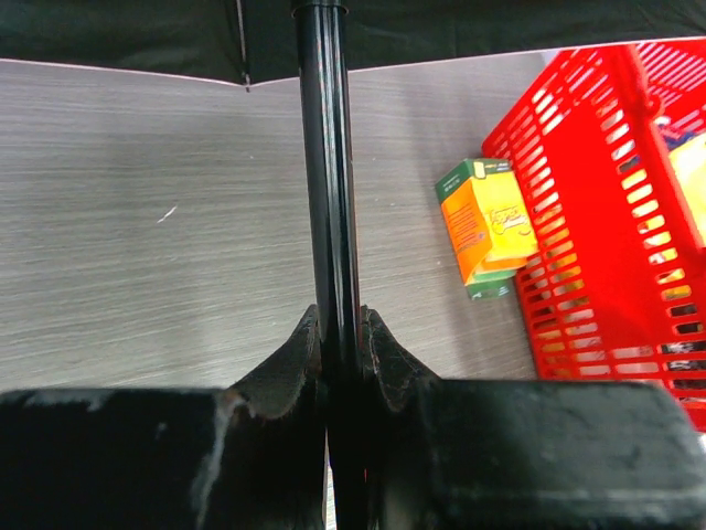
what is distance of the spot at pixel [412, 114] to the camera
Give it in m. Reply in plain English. The camera sees the spot at pixel [412, 114] at a depth of 0.595 m.
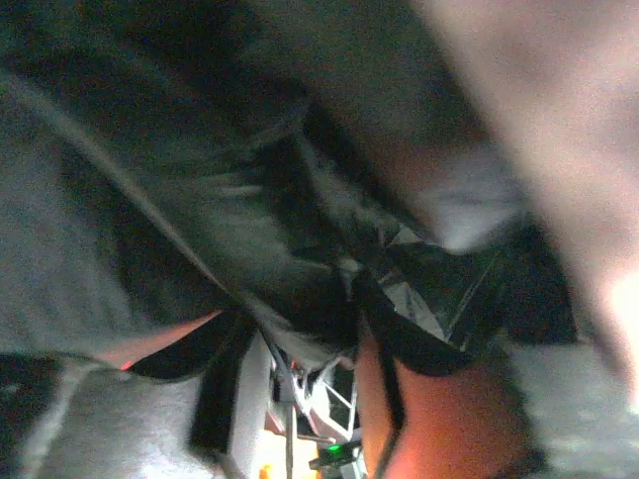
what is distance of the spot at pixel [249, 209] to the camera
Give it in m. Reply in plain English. The camera sees the spot at pixel [249, 209] at a depth of 0.094 m.
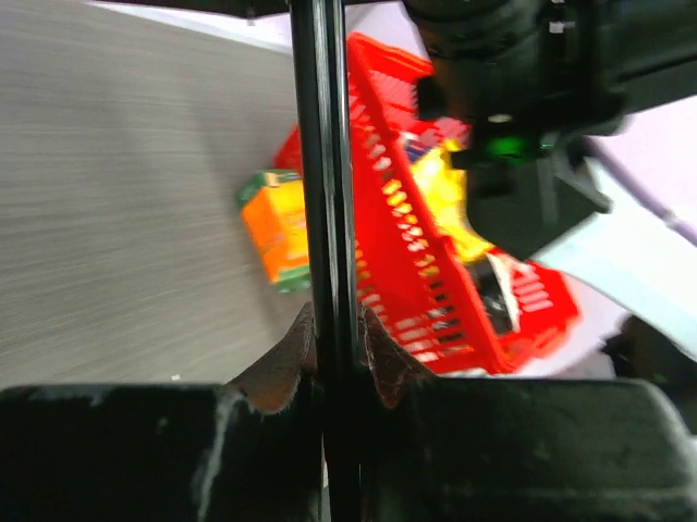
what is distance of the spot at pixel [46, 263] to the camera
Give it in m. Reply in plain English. The camera sees the spot at pixel [46, 263] at a depth of 0.406 m.
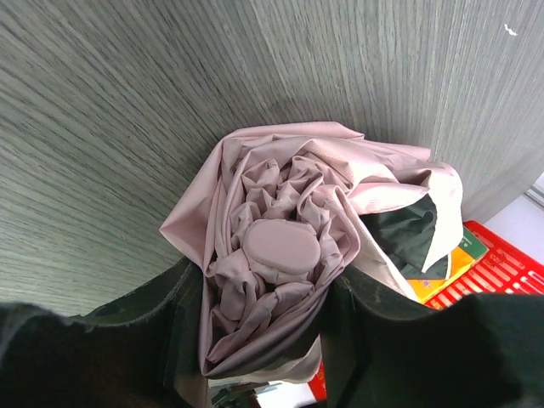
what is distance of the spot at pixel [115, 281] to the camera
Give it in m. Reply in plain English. The camera sees the spot at pixel [115, 281] at a depth of 0.155 m.
